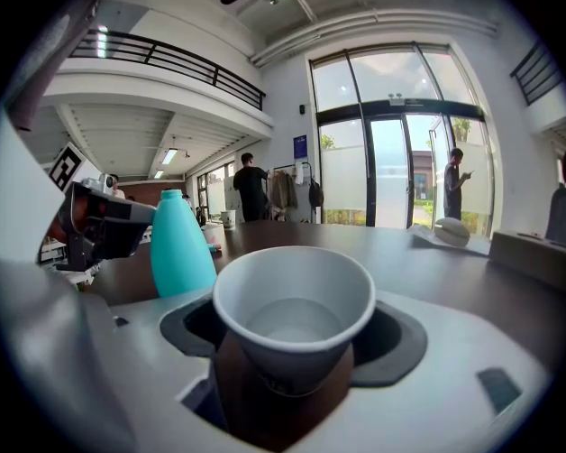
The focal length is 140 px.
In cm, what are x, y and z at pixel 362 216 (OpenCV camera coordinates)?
(146.2, -18.5, 226.0)

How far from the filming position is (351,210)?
7.752 feet

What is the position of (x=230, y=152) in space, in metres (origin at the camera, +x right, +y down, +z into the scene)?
(-1.590, -2.184, 3.613)

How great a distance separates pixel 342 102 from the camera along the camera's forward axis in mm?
1918

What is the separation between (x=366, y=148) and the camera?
6.269 feet

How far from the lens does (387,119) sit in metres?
1.587

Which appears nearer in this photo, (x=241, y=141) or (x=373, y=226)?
(x=373, y=226)

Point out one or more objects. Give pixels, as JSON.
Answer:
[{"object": "cup", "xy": [293, 320]}]

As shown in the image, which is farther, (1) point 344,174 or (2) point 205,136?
(2) point 205,136

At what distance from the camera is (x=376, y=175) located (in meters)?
1.967

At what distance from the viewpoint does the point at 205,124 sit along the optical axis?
2.212 meters

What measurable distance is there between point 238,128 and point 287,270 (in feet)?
9.976

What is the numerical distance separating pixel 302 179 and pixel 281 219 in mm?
836

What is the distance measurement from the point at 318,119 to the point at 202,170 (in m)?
4.945

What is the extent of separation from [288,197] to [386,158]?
1884 millimetres

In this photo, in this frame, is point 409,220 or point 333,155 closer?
point 409,220

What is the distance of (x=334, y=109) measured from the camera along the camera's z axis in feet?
6.615

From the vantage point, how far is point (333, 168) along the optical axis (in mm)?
2388
